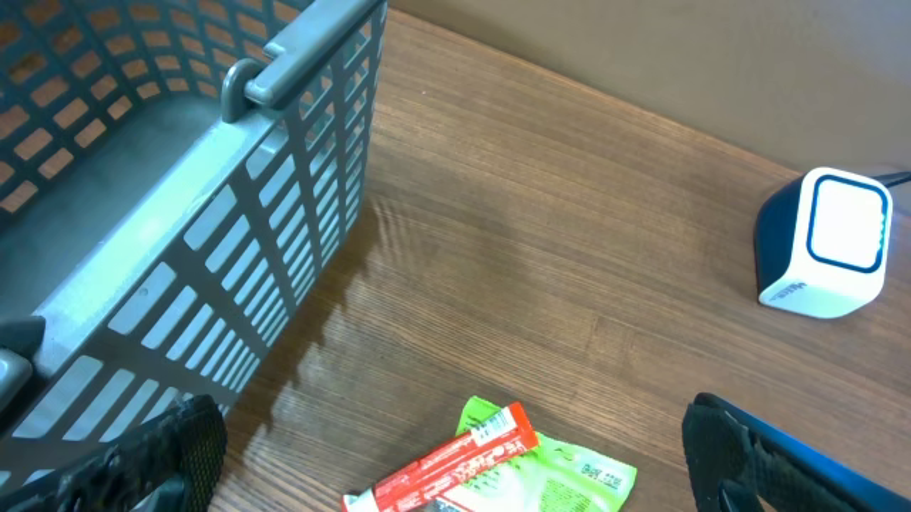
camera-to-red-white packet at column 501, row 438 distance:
34.0 cm
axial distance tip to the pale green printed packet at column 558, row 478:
16.7 cm
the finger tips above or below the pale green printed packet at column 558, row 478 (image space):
Above
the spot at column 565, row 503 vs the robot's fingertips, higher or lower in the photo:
Lower
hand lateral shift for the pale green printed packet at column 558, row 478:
Right: 7.8 cm
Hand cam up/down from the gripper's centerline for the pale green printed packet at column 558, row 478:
Down
